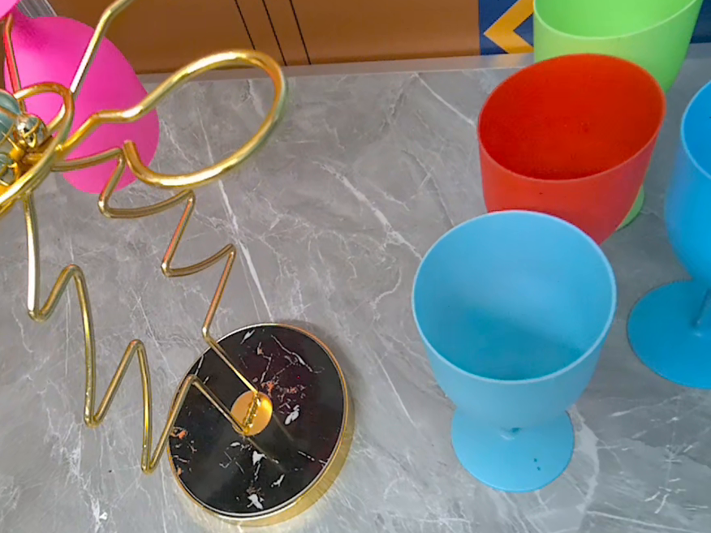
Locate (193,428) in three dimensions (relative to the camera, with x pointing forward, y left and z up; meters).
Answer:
(0.420, 0.133, -0.124)

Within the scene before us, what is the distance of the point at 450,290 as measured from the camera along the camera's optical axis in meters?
0.300

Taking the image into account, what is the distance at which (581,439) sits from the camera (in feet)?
1.259

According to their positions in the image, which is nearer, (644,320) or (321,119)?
(644,320)

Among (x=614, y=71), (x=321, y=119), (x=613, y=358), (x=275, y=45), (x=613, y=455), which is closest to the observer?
(x=614, y=71)

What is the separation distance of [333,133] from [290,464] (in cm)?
34.5

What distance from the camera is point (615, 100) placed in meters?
0.339

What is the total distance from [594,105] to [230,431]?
31.0cm

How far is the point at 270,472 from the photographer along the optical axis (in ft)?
1.271

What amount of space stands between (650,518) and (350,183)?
0.349m

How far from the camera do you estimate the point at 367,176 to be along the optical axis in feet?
1.841

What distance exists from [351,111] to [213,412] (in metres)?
0.345

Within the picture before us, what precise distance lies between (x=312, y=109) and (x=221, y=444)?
376 mm

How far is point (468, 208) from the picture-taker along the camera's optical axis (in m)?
0.510

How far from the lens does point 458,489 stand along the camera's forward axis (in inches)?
14.88

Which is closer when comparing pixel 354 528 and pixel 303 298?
pixel 354 528

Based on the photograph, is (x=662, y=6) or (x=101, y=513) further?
(x=101, y=513)

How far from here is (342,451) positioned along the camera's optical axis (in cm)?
39.6

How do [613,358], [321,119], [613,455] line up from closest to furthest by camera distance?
[613,455] → [613,358] → [321,119]

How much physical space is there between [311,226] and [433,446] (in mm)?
233

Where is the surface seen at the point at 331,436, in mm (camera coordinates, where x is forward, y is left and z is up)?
(395, 20, -116)

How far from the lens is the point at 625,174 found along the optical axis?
294mm

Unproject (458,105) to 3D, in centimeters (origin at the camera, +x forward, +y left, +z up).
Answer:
(58.2, -9.1, 14.3)
